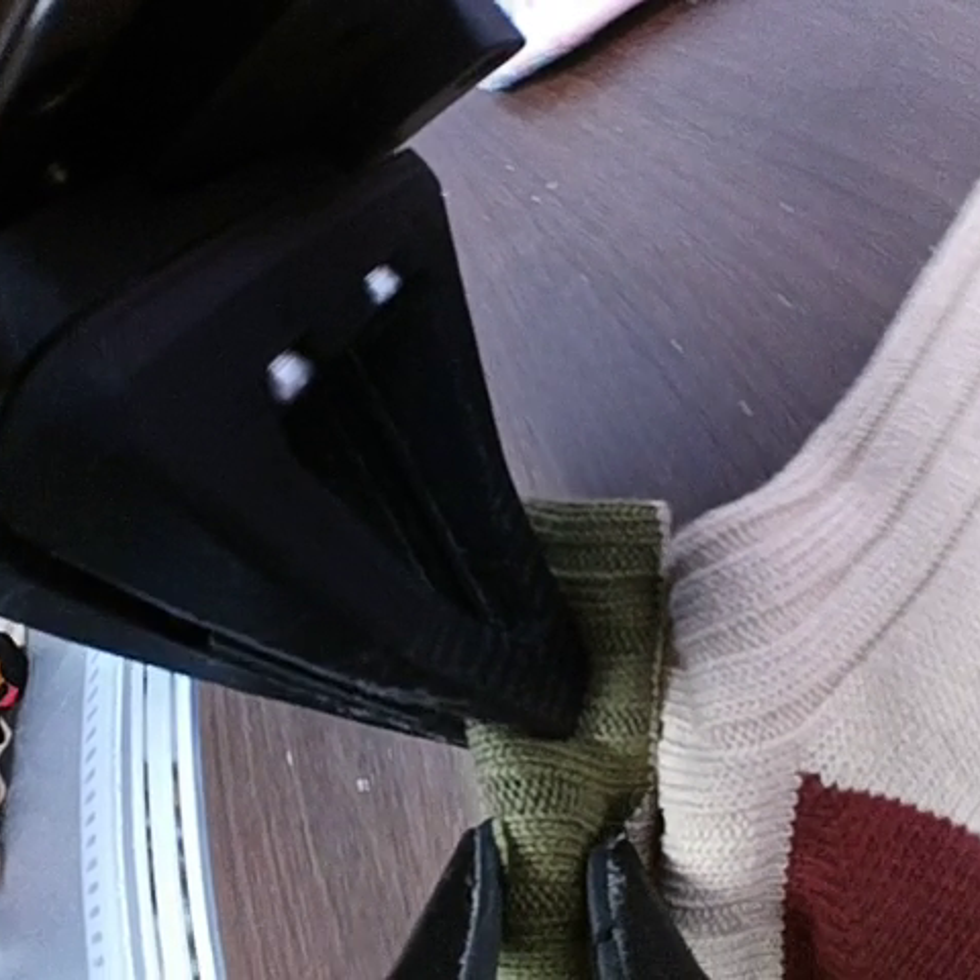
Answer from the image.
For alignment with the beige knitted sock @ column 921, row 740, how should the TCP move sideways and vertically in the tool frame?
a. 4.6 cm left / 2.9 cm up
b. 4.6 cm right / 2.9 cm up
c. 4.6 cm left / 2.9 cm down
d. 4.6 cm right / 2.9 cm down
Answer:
b
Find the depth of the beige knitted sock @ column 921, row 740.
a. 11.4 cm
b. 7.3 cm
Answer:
b
